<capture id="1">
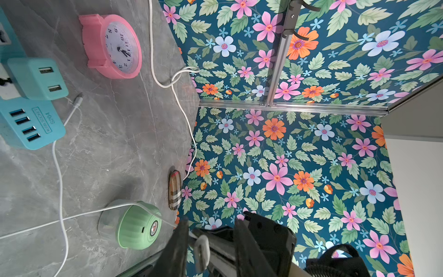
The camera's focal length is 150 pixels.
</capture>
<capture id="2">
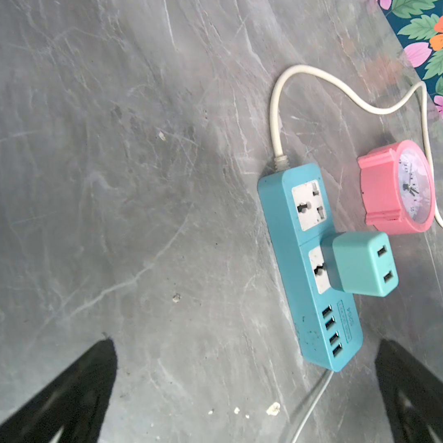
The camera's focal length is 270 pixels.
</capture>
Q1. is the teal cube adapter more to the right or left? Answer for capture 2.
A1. Right.

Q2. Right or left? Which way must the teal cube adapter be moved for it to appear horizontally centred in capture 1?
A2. Right.

